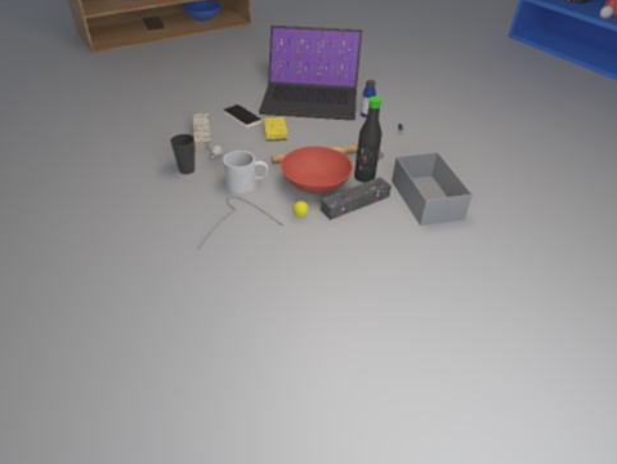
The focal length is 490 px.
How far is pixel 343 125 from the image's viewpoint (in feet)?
5.23

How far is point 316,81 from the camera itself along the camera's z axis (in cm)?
177.4

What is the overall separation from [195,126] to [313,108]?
410mm

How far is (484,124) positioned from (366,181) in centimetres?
54.3

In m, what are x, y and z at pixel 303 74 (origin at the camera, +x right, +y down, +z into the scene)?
(-0.020, -0.568, 1.770)

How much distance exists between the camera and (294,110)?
1.64 metres

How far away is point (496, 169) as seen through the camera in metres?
1.43

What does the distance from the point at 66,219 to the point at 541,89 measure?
1.67 meters

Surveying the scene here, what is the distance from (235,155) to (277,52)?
628mm

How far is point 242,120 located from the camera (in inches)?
62.38

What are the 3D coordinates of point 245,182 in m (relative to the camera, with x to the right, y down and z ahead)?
(-0.167, -0.131, 1.282)

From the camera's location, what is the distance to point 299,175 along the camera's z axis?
1360mm

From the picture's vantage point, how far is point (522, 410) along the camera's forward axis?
0.86 meters

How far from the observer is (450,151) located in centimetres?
149.6

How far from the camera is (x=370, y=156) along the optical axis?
1.30m

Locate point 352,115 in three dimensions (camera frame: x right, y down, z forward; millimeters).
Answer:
(143, -384, 1625)

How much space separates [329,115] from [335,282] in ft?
2.44

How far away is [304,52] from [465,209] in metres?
0.88
